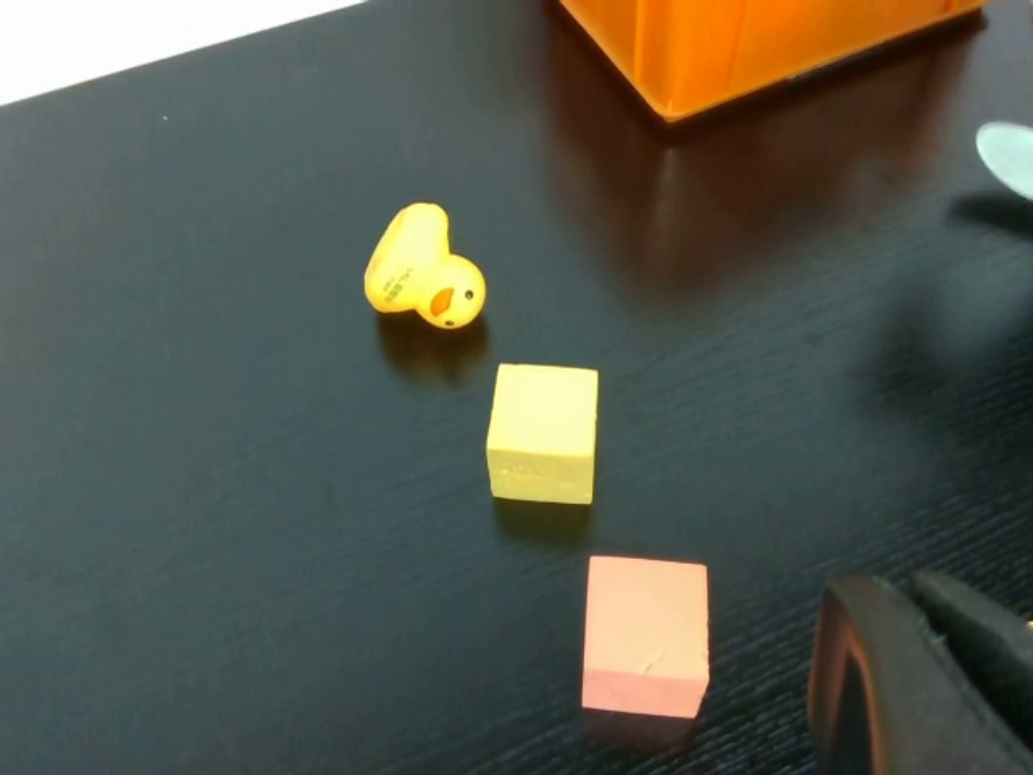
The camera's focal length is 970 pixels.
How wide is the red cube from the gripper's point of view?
3.7 centimeters
